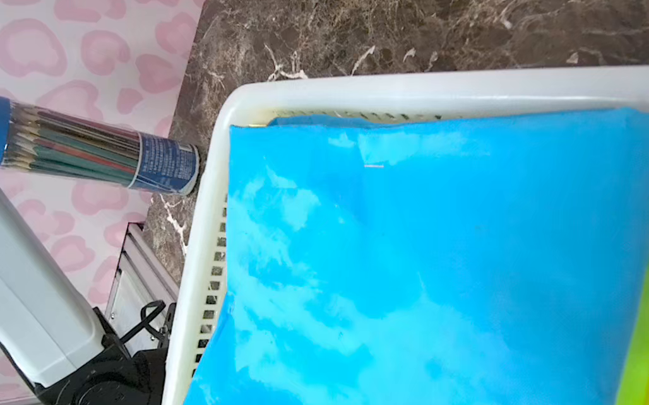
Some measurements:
- depth offset the surface at column 45, row 194 relative to the surface at column 312, row 59 (cm): 23.3
- camera-to-surface at column 565, row 379 distance (cm): 12.3
- closer: the surface at column 148, row 19 or the surface at column 384, row 268: surface at column 384, row 268
- closest to lens, the surface at column 104, row 368 or the surface at column 468, row 311: surface at column 468, row 311
